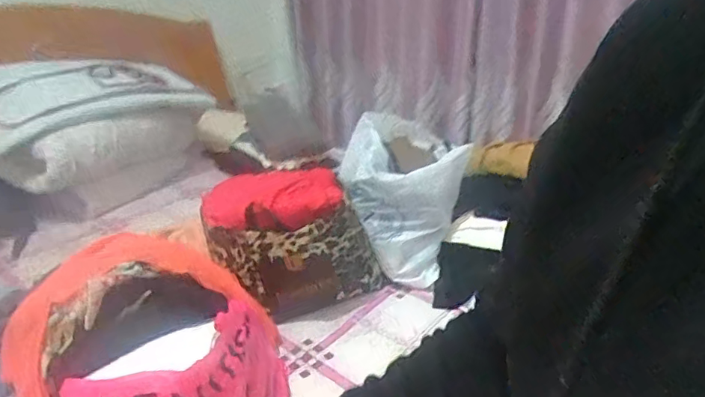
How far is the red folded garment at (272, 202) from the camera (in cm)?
124.7
